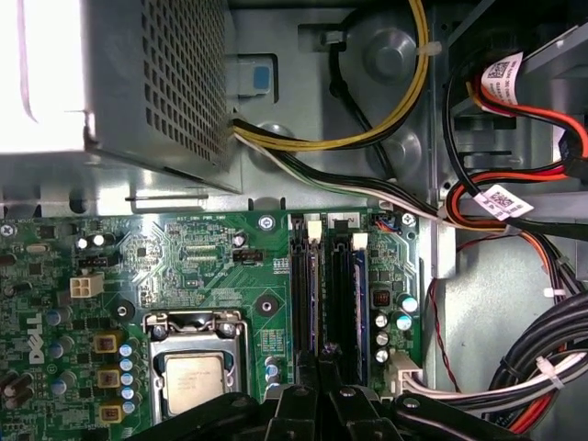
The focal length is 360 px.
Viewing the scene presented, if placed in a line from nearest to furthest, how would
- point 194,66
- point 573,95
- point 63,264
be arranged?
point 194,66
point 573,95
point 63,264

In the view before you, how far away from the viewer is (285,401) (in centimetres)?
10.0

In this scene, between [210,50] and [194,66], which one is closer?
[194,66]

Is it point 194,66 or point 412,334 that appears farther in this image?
point 412,334

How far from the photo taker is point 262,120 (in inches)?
7.75

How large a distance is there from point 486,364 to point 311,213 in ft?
0.45

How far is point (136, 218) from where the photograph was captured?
187 millimetres

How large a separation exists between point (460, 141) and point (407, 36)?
0.06 m

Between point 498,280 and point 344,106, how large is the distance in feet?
0.44

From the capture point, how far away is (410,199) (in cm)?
18.1

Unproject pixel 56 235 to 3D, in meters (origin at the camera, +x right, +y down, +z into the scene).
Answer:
(-0.123, 0.006, 0.186)

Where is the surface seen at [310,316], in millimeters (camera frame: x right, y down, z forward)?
(8, 47, 185)

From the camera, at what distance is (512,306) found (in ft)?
0.69

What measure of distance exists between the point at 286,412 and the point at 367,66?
174 mm

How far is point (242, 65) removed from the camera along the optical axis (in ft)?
0.64

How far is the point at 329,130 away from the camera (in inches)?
7.76

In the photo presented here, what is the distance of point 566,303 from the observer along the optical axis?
141 mm

